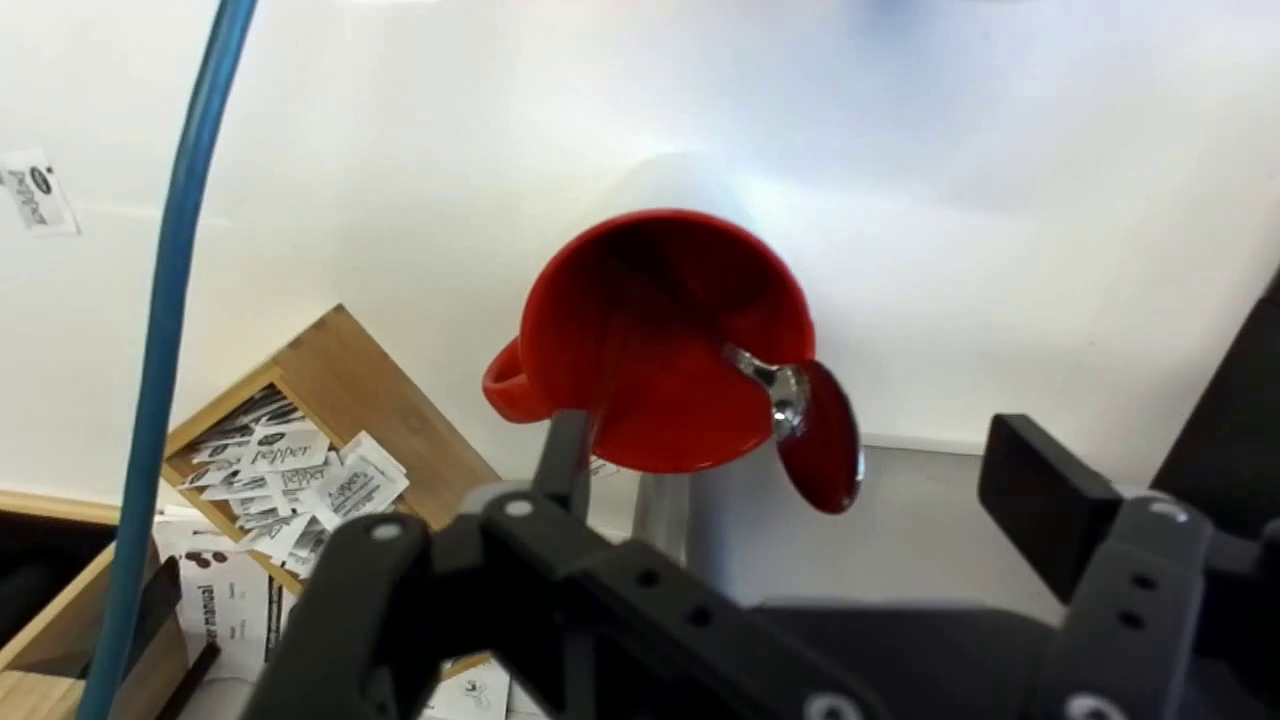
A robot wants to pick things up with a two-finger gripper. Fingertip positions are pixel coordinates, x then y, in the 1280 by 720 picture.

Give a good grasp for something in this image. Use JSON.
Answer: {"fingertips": [[763, 465], [866, 464]]}

